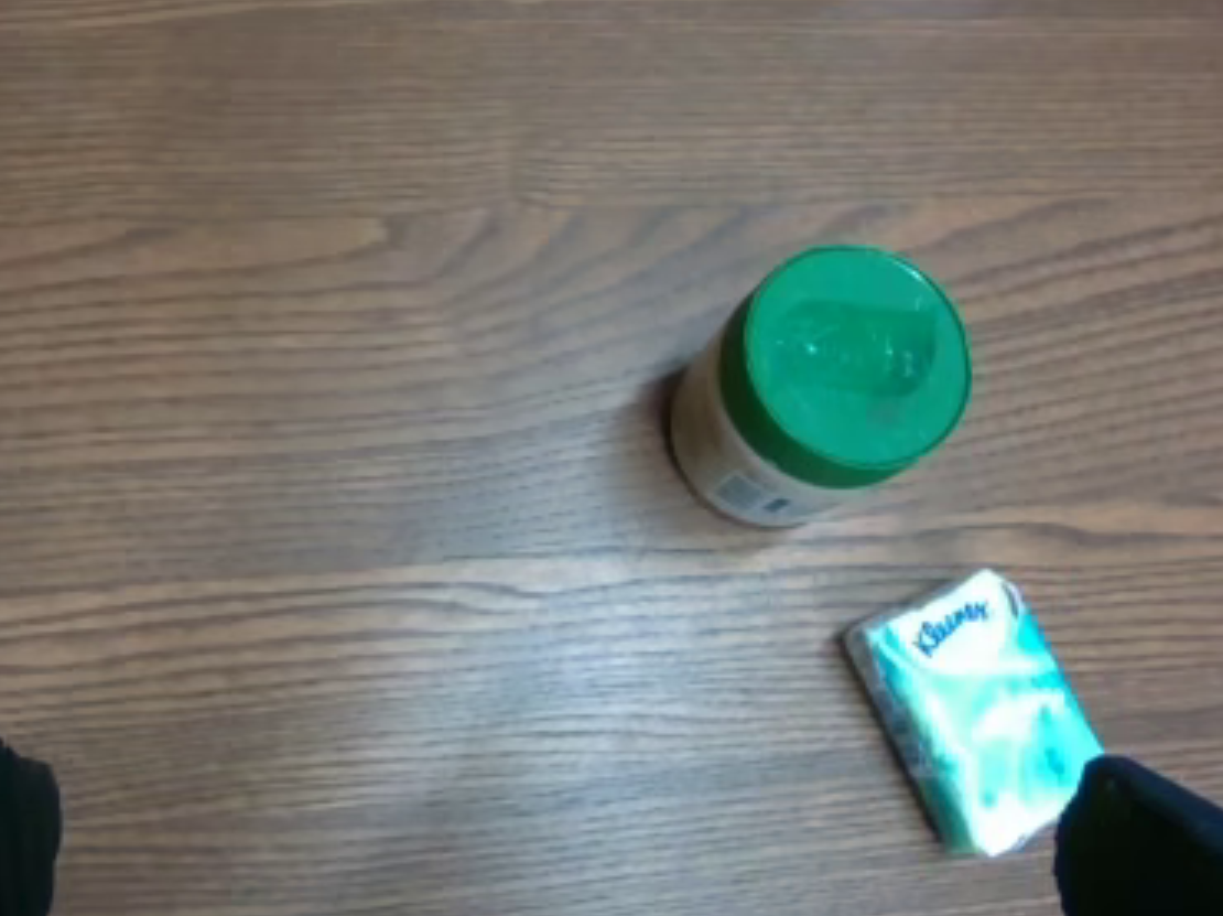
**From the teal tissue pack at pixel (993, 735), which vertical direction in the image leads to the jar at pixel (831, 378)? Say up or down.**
Up.

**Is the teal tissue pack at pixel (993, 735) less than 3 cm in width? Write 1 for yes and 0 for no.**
0

